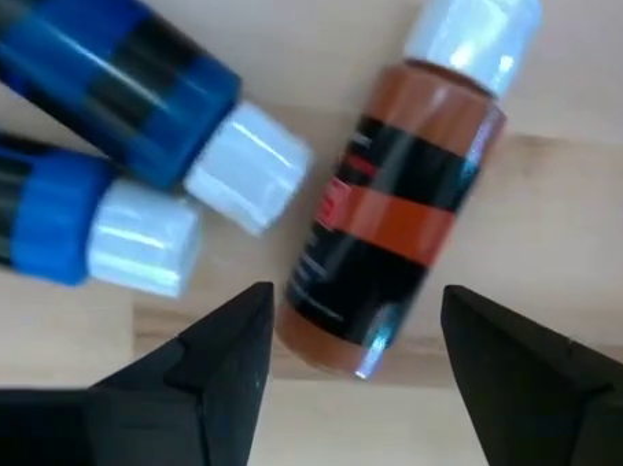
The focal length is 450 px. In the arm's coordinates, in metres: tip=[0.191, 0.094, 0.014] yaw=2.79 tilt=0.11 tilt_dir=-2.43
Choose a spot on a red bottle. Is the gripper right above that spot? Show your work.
Red bottle: at (393, 211)
Going straight down, the gripper lands at: (360, 300)
Gap right in the picture ≈ 0.007 m
Gap up in the picture ≈ 0.022 m
Picture right, in the arm's axes = (cos(yaw), sin(yaw)) = (cos(2.79), sin(2.79)) = (-0.939, 0.344)
Picture up, in the arm's axes = (-sin(yaw), cos(yaw)) = (-0.344, -0.939)
Move = gap right × picture right + gap up × picture up = 0.007 × (-0.939, 0.344) + 0.022 × (-0.344, -0.939) = (-0.014, -0.018) m
Goal = tip + move = (0.191, 0.094) + (-0.014, -0.018) = (0.177, 0.076) m
Length of the move = √((-0.014)² + (-0.018)²) = 0.023 m
Lined up (within 0.02 m)? 0.023 ≥ 0.02, so no
